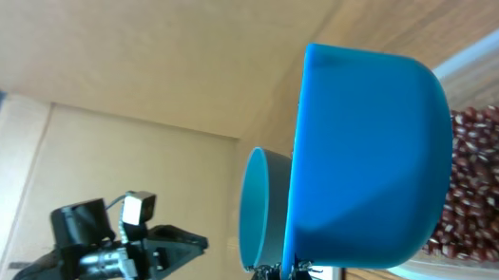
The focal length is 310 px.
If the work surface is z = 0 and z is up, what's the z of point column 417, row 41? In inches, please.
0.0

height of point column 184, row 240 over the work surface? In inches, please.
7.1

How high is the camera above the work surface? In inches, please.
7.8

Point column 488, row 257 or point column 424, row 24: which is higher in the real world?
point column 488, row 257

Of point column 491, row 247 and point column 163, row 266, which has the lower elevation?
point column 491, row 247

